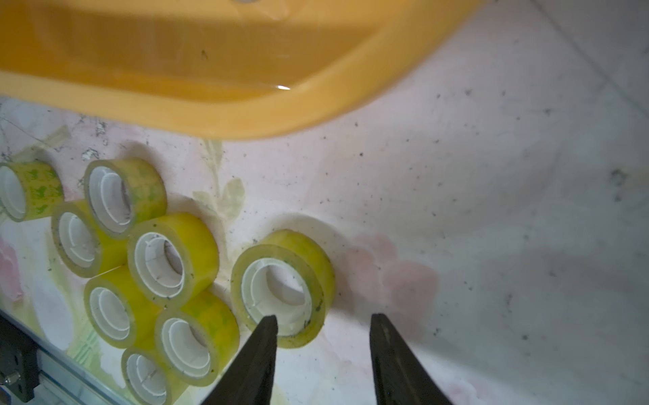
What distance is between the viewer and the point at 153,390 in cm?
15.6

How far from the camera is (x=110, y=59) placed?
12.6 centimetres

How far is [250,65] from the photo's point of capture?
0.10 meters

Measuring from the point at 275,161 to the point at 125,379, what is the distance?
7.04 inches

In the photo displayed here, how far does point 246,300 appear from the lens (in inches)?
4.31

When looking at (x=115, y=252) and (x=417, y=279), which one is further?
(x=115, y=252)

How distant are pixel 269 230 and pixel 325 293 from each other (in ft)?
0.14

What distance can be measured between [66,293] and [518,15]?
0.33 meters

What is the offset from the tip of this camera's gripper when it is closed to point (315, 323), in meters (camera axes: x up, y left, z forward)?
(0.001, 0.003, 0.003)

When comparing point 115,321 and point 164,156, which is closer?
point 164,156

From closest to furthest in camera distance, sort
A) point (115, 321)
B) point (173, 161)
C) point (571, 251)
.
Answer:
point (571, 251) < point (173, 161) < point (115, 321)

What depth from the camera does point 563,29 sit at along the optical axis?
0.232 ft

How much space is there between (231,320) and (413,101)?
0.472ft

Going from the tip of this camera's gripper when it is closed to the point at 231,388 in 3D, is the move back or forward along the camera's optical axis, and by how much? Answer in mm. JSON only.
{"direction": "back", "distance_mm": 35}

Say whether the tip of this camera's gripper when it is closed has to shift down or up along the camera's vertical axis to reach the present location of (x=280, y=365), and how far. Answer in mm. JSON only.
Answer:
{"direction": "down", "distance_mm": 40}

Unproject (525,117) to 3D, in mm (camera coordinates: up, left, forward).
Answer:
(26, -70, 78)

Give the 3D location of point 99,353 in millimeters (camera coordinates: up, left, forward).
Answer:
(-123, 188, 193)

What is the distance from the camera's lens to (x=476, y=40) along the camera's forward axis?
0.256ft

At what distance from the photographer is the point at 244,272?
0.346ft

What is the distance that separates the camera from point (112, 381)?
195 millimetres

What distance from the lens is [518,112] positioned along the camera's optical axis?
7.8 centimetres

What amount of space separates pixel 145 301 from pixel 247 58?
0.15m

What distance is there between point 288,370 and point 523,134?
15.3 centimetres

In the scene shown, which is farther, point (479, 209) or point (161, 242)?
point (161, 242)

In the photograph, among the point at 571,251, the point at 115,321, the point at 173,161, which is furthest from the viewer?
the point at 115,321

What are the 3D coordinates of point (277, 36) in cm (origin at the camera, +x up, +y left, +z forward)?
(6.4, 1.8, 9.6)

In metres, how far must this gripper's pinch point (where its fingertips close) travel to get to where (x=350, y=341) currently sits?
0.03
